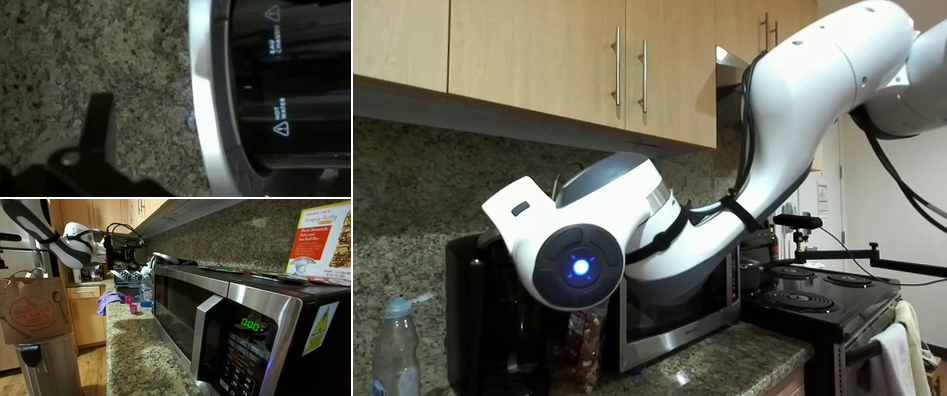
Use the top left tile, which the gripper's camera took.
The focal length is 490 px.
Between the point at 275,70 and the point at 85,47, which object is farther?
the point at 85,47

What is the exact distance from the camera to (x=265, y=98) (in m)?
0.203

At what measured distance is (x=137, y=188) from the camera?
0.322 ft

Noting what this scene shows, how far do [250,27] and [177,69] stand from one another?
349 millimetres

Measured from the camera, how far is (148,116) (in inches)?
22.03

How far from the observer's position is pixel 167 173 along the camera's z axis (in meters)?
0.572

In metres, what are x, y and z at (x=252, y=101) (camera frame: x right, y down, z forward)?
(0.032, 0.001, 0.203)

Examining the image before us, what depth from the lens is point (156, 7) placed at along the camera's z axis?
53.8 cm

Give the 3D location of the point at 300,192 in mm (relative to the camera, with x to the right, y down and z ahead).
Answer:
(72, 53, 289)

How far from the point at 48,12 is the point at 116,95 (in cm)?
11.9

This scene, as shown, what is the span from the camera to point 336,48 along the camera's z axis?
0.665 ft

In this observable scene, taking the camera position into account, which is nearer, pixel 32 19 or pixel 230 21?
pixel 230 21

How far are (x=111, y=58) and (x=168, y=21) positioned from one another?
7.6 cm

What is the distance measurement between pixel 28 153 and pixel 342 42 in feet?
1.435

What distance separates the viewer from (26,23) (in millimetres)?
535

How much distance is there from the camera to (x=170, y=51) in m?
0.547

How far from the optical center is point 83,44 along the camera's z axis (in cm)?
54.2

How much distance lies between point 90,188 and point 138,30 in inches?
17.64

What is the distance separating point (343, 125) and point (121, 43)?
368mm

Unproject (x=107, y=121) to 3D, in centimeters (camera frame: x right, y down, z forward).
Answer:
(-1.9, 0.6, 13.5)

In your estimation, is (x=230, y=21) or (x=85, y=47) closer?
(x=230, y=21)
